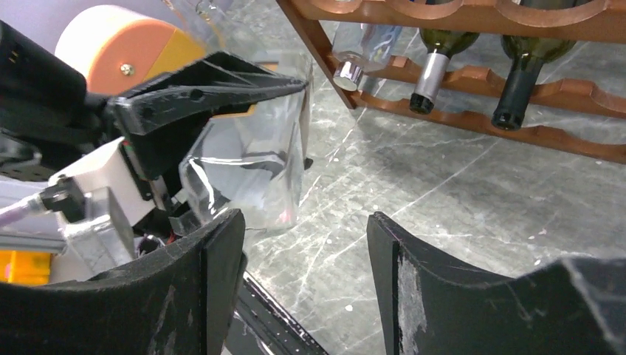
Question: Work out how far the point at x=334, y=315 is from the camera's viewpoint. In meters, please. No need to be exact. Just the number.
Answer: 0.49

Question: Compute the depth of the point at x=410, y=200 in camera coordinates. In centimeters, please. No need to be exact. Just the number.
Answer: 50

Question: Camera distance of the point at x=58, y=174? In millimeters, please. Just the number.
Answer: 194

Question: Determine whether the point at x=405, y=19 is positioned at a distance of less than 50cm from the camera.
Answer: yep

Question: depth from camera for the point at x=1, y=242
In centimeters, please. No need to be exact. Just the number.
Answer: 69

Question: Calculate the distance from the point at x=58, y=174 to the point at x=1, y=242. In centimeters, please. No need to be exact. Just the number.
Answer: 74

